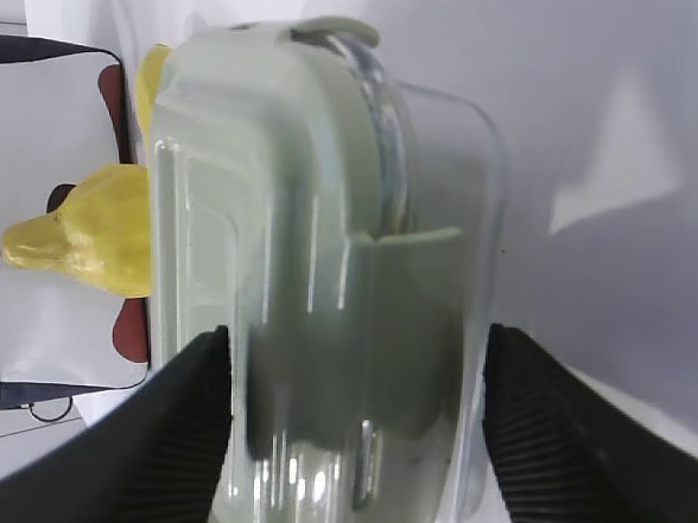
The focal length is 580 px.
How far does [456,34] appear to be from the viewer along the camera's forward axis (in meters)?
0.142

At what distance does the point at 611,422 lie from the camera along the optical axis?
8.2cm

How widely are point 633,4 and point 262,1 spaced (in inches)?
6.19

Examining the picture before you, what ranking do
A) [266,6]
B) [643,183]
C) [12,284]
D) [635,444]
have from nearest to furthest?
[635,444] → [643,183] → [266,6] → [12,284]

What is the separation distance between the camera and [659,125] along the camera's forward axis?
0.340 feet

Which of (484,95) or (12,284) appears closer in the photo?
(484,95)

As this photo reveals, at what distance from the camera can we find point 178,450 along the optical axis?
0.090 metres

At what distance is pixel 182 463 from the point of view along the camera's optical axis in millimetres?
92

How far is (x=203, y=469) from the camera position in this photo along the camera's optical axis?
103 mm

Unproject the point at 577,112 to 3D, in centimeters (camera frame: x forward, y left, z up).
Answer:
(11.7, -4.6, 3.0)

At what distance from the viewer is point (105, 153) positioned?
40.5 cm

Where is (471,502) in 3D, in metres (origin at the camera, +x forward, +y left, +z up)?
(0.163, -0.034, -0.067)

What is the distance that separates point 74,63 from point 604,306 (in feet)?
1.296

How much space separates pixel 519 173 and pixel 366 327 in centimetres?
5.5

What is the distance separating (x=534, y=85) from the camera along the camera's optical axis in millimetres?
125

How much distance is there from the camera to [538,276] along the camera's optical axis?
13.1 cm

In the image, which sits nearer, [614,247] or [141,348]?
[614,247]

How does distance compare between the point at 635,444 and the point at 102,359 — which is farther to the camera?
the point at 102,359

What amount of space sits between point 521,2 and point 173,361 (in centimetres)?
10.2

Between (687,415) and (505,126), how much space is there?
2.76 inches

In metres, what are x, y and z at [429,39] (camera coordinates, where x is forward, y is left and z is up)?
(0.150, -0.021, 0.058)

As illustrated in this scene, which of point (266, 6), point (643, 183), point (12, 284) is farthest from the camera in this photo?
point (12, 284)
